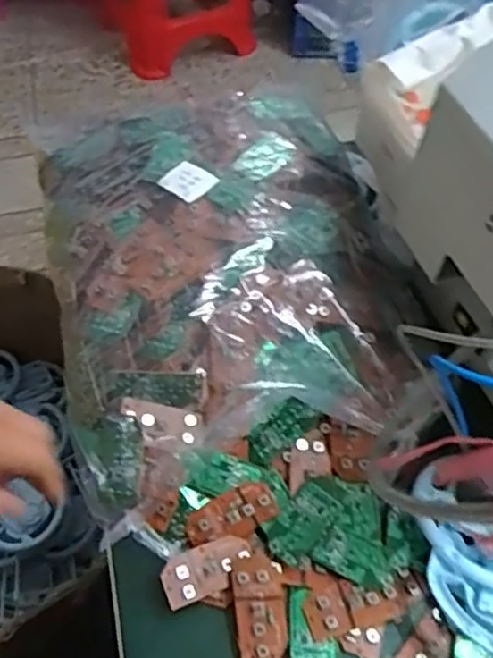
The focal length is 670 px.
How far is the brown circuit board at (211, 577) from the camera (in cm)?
42.4
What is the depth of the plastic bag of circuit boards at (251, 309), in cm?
50.8
